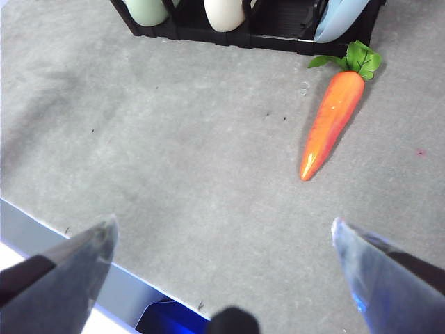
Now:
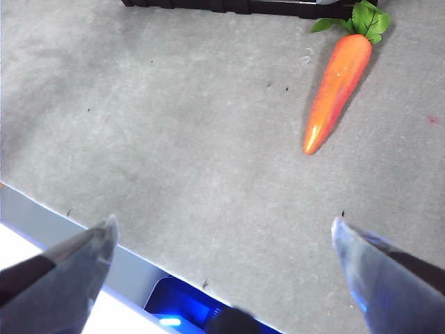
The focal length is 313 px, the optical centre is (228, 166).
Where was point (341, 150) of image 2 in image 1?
[335, 178]
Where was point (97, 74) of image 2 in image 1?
[103, 97]
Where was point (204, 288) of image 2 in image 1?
[199, 310]
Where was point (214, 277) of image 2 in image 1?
[210, 299]
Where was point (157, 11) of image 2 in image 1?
[164, 41]
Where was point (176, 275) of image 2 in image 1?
[171, 297]
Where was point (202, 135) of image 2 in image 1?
[203, 158]
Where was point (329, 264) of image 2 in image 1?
[323, 288]
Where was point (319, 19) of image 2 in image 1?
[316, 56]
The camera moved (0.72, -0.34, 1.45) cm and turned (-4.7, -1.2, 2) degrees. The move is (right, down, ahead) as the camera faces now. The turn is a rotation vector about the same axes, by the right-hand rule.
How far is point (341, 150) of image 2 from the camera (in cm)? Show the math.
Match in image 1: (335, 178)
Lens distortion: small
Corrected for the turn = (335, 178) rotated by (4.7, 1.2, -2) degrees = (342, 148)
Disparity in y = 148 - 150 = -2 px, too small to triangulate
Depth by eye ~ 34.1 cm
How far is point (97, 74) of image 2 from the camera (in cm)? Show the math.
Match in image 1: (103, 97)
Lens distortion: small
Corrected for the turn = (103, 97) rotated by (4.7, 1.2, -2) degrees = (105, 75)
Disparity in x = 105 - 97 = 8 px, too small to triangulate
Depth by eye ~ 49.5 cm
